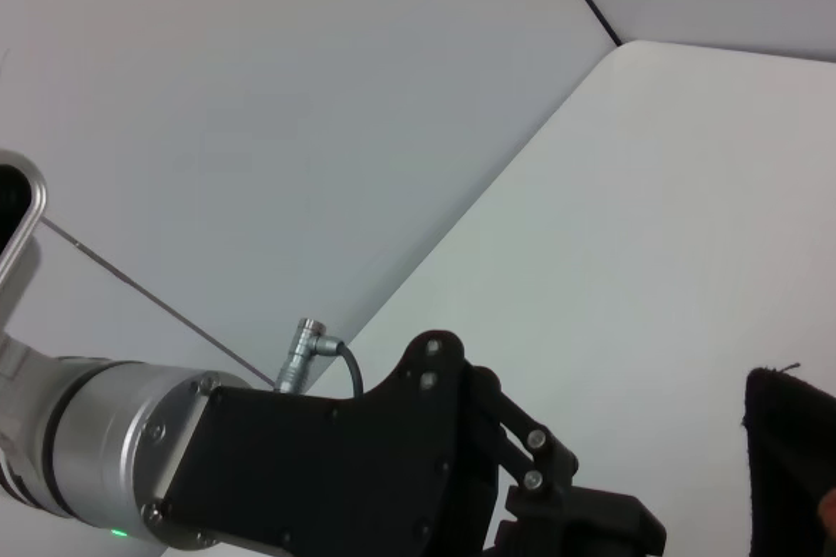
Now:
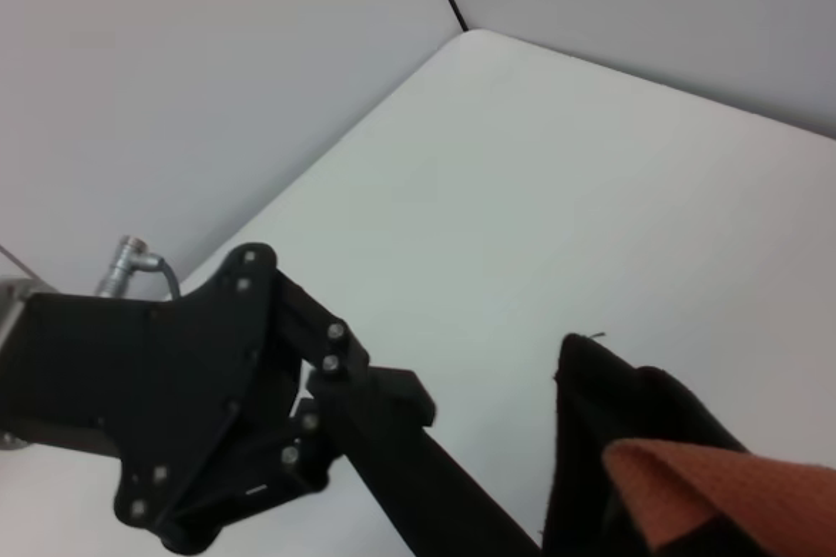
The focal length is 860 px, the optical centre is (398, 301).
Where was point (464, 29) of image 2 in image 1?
[618, 43]
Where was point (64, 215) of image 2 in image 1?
[238, 287]
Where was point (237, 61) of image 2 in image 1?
[385, 114]
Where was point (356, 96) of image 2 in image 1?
[509, 130]
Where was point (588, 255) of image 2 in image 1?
[786, 260]
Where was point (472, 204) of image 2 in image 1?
[643, 222]
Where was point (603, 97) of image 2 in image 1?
[781, 86]
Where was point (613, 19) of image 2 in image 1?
[781, 0]
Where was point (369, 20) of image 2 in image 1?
[514, 52]
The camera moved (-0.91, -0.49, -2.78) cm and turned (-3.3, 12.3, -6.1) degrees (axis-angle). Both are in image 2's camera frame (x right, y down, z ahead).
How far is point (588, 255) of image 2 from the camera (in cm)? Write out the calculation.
Same point in image 1: (786, 260)
Lens distortion: small
Corrected for the turn = (786, 260) rotated by (3.3, -12.3, 6.1) degrees = (586, 244)
Parallax in y = 244 - 255 = -11 px
Pixels from centre = 244 - 301 = -57 px
Depth = (focal length * move down - pixels from centre * move ahead) / parallax = (860 * (-0.49) - (-57) * (-2.78)) / (-11) = (-421.4 - 158.46) / (-11) = -579.86 / (-11) = 52.7 cm
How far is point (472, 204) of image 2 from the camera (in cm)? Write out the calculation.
Same point in image 1: (643, 222)
Lens distortion: small
Corrected for the turn = (643, 222) rotated by (3.3, -12.3, 6.1) degrees = (463, 192)
Parallax in y = 192 - 204 = -12 px
Pixels from centre = 192 - 301 = -109 px
Depth = (focal length * move down - pixels from centre * move ahead) / parallax = (860 * (-0.49) - (-109) * (-2.78)) / (-12) = (-421.4 - 303.02) / (-12) = -724.42 / (-12) = 60.4 cm
